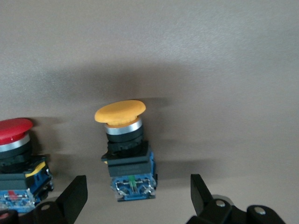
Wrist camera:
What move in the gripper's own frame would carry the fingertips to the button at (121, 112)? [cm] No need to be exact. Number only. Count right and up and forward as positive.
[-1, +6, -2]
